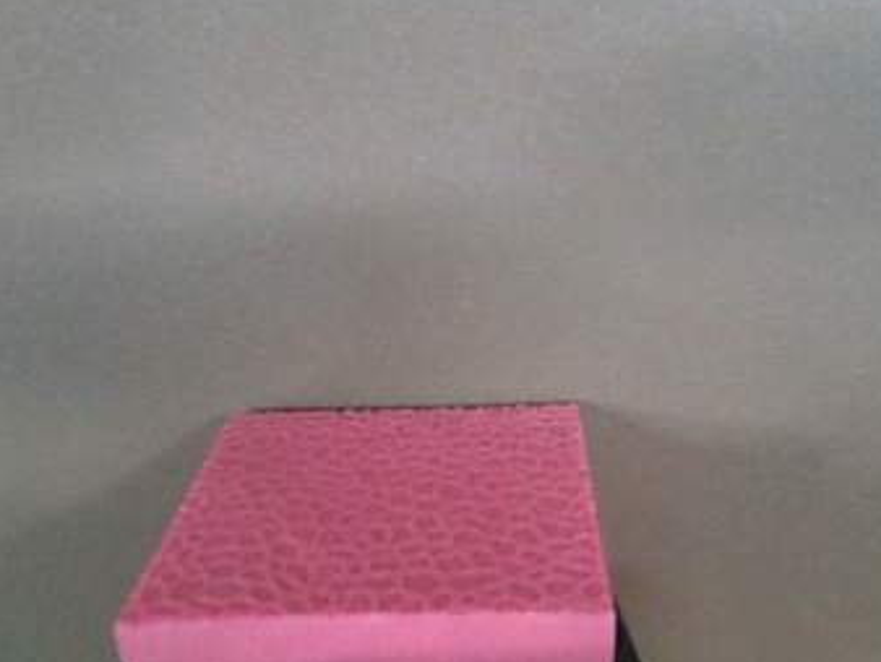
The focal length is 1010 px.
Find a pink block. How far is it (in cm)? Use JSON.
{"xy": [368, 618], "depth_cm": 11.4}
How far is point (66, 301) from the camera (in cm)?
17.9
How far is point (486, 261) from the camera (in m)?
0.173
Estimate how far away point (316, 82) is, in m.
0.168
